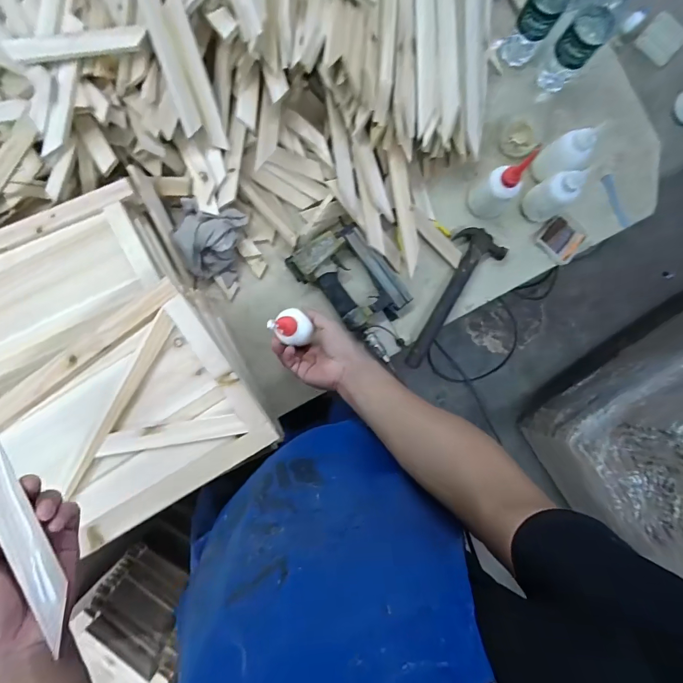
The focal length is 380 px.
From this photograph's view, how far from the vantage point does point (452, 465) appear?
41.4cm

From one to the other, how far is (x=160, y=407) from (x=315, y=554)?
0.309 metres

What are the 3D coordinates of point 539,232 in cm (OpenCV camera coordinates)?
(35.9, -19.8, 69.0)

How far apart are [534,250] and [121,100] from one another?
71.2cm

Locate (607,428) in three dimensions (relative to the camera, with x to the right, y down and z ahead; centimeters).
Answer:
(72.1, 23.6, 103.5)

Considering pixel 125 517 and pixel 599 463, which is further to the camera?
pixel 599 463

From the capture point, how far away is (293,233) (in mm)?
666

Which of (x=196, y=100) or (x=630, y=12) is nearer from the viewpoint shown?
(x=196, y=100)

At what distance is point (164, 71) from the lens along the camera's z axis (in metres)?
0.538

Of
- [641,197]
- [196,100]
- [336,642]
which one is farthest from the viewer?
[641,197]

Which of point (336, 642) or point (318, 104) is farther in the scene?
point (318, 104)

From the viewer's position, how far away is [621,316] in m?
1.377

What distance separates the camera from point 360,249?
26.31 inches

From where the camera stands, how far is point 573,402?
113.9 cm

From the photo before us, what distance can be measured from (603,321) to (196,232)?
142.4cm

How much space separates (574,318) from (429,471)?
1.281m

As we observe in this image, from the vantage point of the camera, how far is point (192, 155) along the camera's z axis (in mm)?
592

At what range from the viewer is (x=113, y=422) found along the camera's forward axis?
19.47 inches

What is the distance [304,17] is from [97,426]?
64.7 cm

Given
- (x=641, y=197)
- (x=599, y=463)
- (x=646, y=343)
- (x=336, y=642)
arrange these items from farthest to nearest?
(x=646, y=343) → (x=599, y=463) → (x=641, y=197) → (x=336, y=642)

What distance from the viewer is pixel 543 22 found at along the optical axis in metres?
0.609

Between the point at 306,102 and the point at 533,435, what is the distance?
3.909 ft

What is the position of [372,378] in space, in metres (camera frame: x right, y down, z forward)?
(0.041, 0.048, 0.501)
